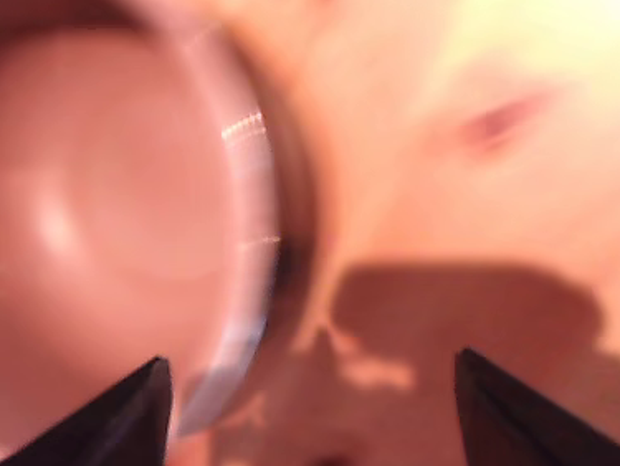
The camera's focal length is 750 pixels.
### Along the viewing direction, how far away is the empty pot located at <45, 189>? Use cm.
32.0cm

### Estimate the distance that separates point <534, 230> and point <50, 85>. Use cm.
19.8cm

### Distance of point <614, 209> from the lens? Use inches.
10.2in

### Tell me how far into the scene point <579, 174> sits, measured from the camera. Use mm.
261mm

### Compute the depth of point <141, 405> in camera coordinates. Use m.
0.113m

